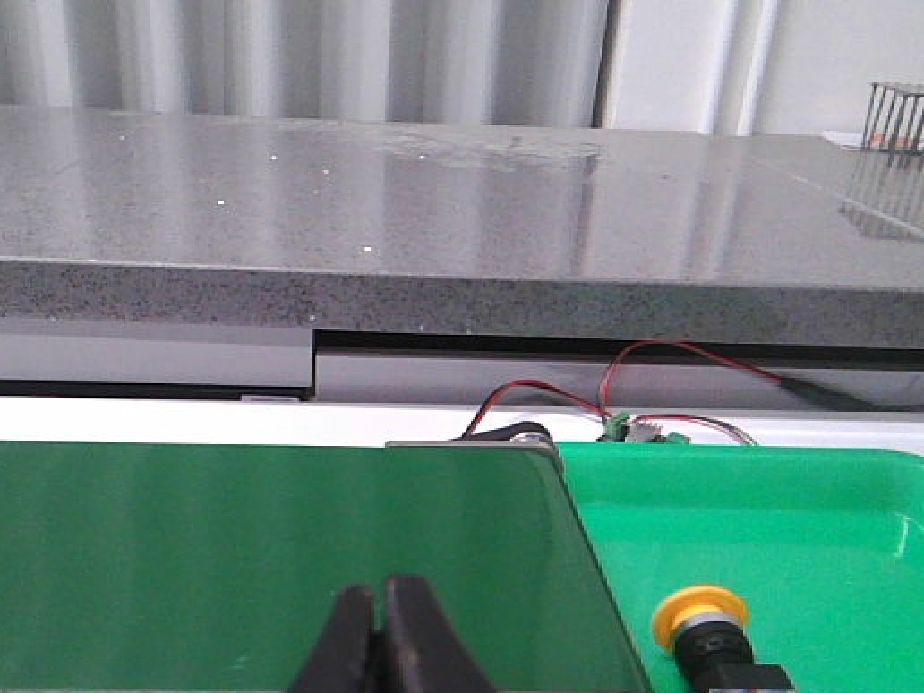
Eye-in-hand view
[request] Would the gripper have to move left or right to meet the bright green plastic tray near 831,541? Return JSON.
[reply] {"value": "right"}
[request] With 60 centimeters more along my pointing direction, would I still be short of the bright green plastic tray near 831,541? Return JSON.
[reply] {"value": false}
